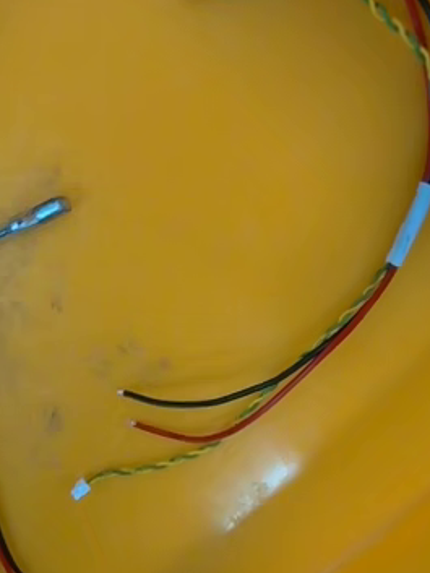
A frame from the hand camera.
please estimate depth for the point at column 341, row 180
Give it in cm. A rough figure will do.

Measured from the camera, the point at column 341, row 180 is 18cm away.

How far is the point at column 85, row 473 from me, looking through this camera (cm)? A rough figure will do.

The distance from the camera to the point at column 85, row 473 is 20cm.

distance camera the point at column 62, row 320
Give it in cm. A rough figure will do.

The z-distance from the camera to the point at column 62, row 320 is 19cm.

